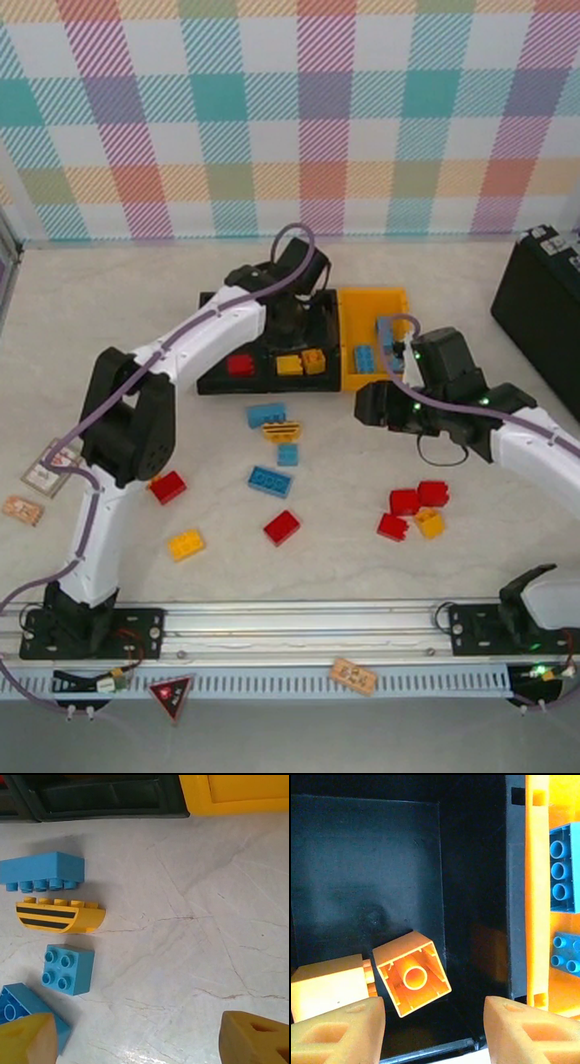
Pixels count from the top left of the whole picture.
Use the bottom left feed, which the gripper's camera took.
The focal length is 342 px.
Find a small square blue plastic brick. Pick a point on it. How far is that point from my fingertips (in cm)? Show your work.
Where the fingertips would meet: at (136, 1031), depth ≈ 9.3 cm
Small square blue plastic brick: at (68, 968), depth ≈ 24.6 cm
Ahead = object depth - fingertip depth = 24.6 - 9.3 = 15.3 cm
Right of the fingertips ≈ -4.7 cm
Down from the fingertips ≈ 1.3 cm
Total distance = √(ahead² + right² + down²) = √(15.3² + (-4.7)² + 1.3²) = 16.1 cm
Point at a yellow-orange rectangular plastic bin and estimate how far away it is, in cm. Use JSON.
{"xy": [274, 780], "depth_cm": 16.2}
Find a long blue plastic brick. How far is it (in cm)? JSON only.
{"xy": [40, 871], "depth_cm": 25.0}
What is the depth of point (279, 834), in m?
0.197
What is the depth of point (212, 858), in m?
0.217
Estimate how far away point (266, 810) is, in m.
0.173
